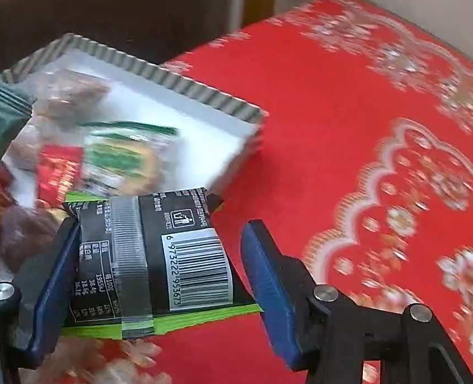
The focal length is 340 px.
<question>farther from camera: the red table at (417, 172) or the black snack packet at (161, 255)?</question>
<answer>red table</answer>
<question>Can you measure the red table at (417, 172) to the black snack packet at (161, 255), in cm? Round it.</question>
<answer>27</answer>
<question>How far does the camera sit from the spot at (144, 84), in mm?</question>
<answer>282</answer>
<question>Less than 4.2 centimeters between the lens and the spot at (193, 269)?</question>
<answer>no</answer>
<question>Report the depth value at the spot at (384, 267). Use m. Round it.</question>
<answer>0.23</answer>
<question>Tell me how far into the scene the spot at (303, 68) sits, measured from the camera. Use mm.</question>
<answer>362</answer>
